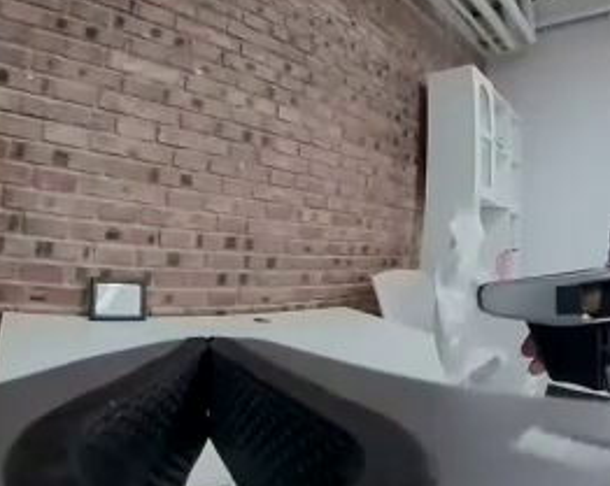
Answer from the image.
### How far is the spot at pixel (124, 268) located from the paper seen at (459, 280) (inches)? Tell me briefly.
Straight line: 33.6 inches.

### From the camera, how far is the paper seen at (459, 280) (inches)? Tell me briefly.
10.8 inches.

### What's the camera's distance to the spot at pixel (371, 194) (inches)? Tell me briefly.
It's roughly 66.0 inches from the lens.

